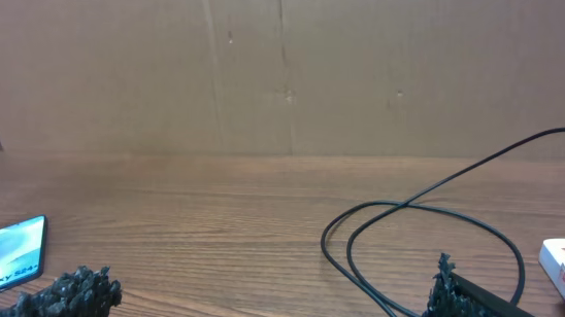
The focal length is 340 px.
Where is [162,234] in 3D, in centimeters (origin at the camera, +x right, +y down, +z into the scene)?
(-16.6, 10.5, 45.5)

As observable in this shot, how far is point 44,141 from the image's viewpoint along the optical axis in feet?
2.746

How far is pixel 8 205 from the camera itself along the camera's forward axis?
58.4 centimetres

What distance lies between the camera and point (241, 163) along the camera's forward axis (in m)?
0.651

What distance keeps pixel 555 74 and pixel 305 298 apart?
497 mm

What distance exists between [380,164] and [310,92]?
0.179 meters

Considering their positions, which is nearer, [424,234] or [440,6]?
[424,234]

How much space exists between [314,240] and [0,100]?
0.900m

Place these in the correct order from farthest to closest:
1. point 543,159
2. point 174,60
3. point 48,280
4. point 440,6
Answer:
point 174,60 → point 543,159 → point 440,6 → point 48,280

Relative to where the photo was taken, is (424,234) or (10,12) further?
(10,12)

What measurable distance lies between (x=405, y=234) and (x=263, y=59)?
38.7cm

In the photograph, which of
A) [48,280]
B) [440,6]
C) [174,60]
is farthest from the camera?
[174,60]

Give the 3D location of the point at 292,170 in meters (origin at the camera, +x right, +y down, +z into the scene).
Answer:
(0.017, 0.021, 0.600)

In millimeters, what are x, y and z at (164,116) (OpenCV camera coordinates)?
(-254, -90, 713)

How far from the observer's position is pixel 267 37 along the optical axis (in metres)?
0.595

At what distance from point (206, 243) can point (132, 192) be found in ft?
0.758

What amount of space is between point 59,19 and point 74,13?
4.4cm

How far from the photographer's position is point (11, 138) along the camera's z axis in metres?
0.867

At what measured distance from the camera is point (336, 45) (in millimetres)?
571

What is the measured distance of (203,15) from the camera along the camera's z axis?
0.610 meters

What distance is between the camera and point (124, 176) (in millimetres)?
649

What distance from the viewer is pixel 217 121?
685mm

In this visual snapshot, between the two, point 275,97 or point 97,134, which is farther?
point 97,134
